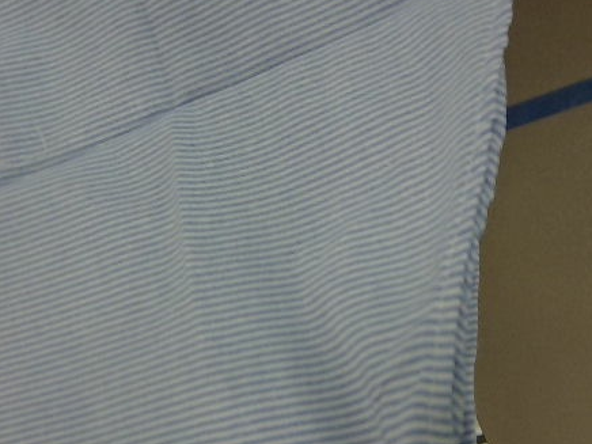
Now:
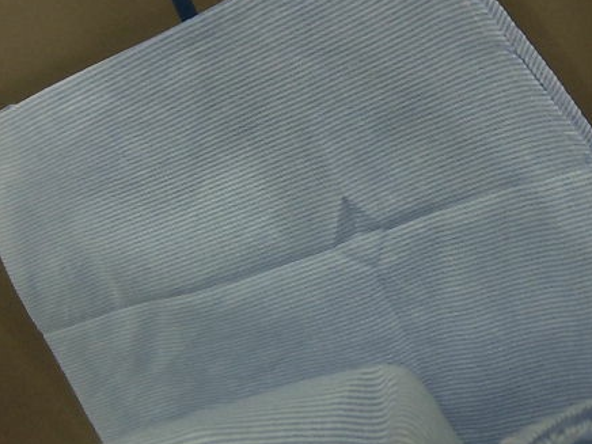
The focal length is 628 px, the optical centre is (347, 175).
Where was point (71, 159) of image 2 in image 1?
out of view
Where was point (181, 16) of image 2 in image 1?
out of view
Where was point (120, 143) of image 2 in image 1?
out of view
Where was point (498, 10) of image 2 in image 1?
out of view
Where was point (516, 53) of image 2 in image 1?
out of view
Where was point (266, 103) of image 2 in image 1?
out of view
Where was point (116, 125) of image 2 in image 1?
out of view
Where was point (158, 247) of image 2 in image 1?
out of view
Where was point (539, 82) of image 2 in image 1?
out of view
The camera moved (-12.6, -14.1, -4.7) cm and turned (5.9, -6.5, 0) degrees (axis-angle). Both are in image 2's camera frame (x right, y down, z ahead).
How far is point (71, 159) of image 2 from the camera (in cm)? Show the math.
Same point in image 1: out of view, so can't triangulate
Depth by eye ~ 34.8 cm
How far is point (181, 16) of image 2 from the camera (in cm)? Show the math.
Same point in image 1: out of view, so can't triangulate
Depth by eye ~ 31.4 cm
